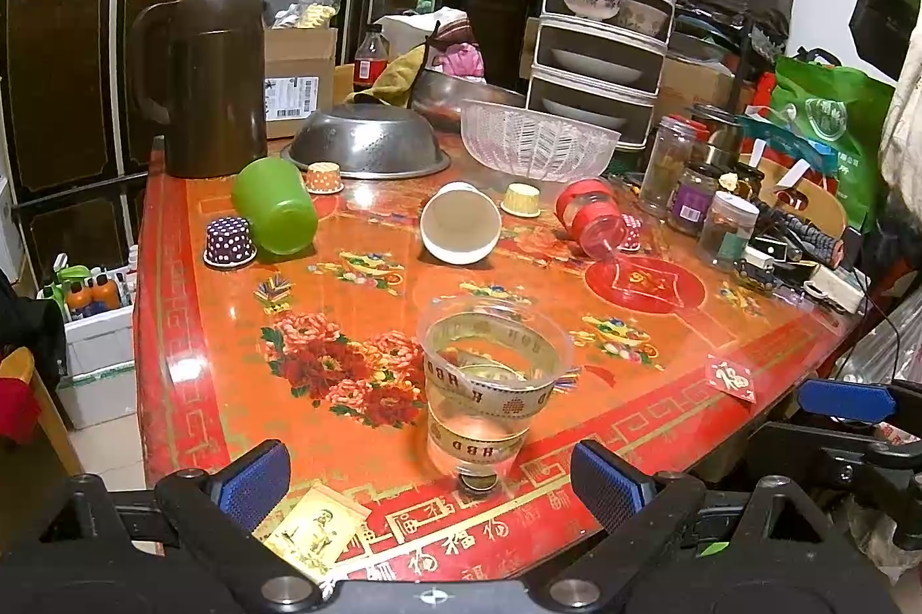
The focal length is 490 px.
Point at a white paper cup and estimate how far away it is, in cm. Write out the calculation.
Position in the image: (460, 223)
Edge pixels: (427, 202), (493, 249)
Span in pixels = sqrt((493 - 427)^2 + (249 - 202)^2) = 81 px
Real span ≈ 7.4 cm
Depth = focal length * real span / span in pixels = 490 * 7.4 / 81 = 44.8 cm
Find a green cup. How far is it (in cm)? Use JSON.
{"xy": [271, 196], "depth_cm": 40.3}
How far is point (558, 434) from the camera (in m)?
0.297
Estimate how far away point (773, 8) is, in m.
0.797
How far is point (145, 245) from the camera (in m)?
0.431
